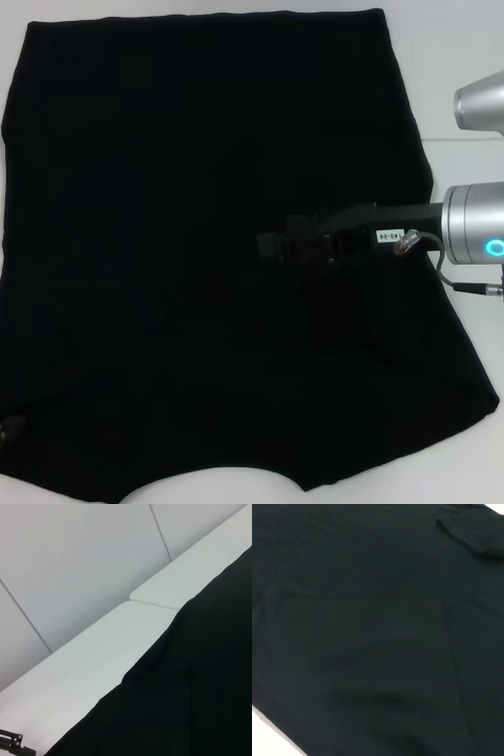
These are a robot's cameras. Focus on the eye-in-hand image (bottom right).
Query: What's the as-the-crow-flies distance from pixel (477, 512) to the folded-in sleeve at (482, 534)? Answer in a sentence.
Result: My estimate is 2.8 inches.
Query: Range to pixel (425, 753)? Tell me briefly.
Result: Approximately 8.8 inches.
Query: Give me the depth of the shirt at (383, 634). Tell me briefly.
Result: About 12.0 inches from the camera.
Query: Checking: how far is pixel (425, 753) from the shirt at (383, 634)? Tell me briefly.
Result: Best guess: 4.5 inches.
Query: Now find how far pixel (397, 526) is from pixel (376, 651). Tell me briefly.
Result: Close to 9.5 inches.
